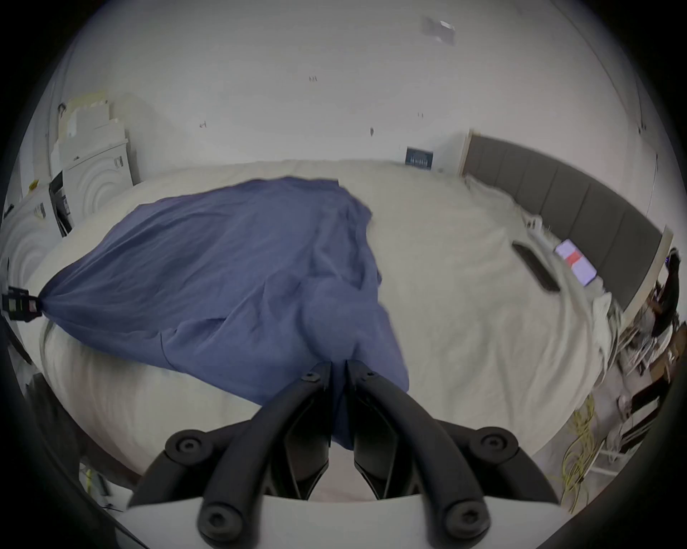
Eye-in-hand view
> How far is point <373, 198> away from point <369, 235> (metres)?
0.179 metres
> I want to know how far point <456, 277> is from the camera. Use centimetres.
27.5 centimetres
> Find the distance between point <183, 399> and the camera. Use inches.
4.9 inches
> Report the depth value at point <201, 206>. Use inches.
14.3 inches
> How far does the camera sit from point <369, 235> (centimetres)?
33.5 centimetres
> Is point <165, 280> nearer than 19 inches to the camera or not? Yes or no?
yes
